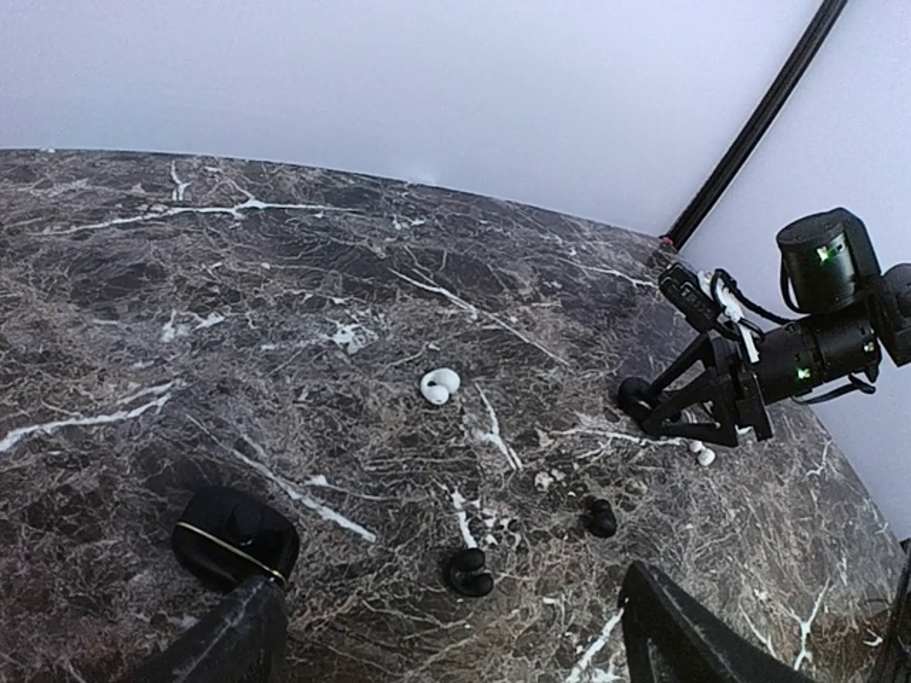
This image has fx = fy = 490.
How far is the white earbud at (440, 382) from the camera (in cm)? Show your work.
True size ≈ 2.6 cm
Opposite edges: (425, 398), (453, 371)
Apparent size = √((453 − 425)² + (398 − 371)²) = 39 px
Depth = focal length × true size ÷ apparent size = 490 × 2.6 ÷ 39 = 32.7 cm
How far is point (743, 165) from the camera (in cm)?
76.9
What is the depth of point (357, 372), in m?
0.304
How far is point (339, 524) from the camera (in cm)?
22.6
